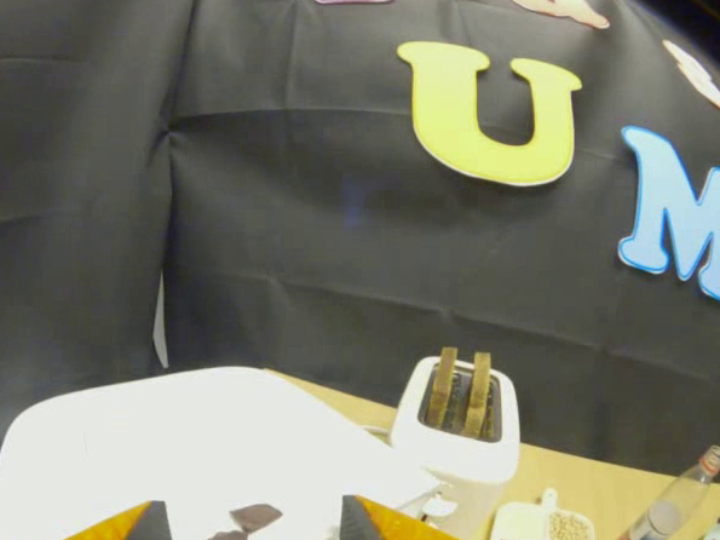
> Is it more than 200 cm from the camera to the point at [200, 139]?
no
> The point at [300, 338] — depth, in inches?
Its depth is about 31.9 in.
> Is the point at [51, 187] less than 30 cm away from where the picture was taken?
no
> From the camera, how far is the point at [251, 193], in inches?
Looks like 30.8 in.
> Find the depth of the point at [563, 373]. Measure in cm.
The depth is 66.6 cm.
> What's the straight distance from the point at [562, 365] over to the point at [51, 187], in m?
Straight line: 1.073 m.
